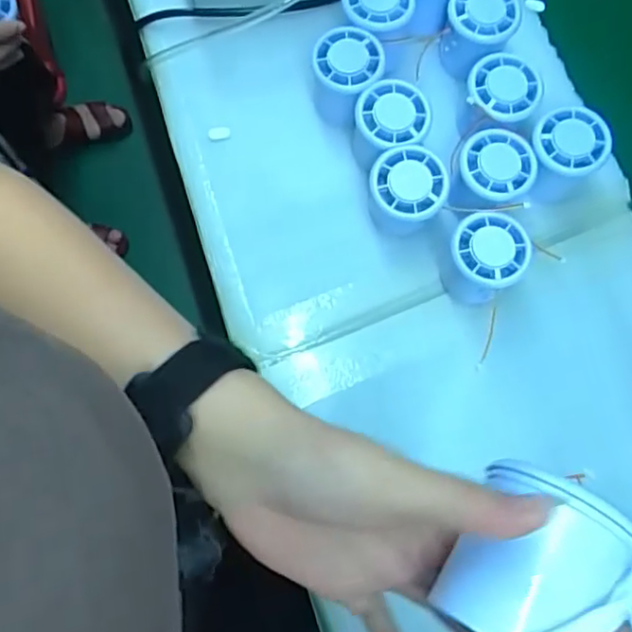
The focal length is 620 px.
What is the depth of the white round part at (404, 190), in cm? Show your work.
Opposite edges: (410, 144), (410, 233)
True size ~ 6.7 cm
Size in pixels = 233 - 144 = 89 px
Distance from the camera = focal length * true size / size in pixels = 620 * 6.7 / 89 = 46.7 cm
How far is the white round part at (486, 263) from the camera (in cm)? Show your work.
Opposite edges: (484, 211), (484, 303)
True size ~ 6.8 cm
Size in pixels = 303 - 211 = 92 px
Distance from the camera = focal length * true size / size in pixels = 620 * 6.8 / 92 = 45.8 cm
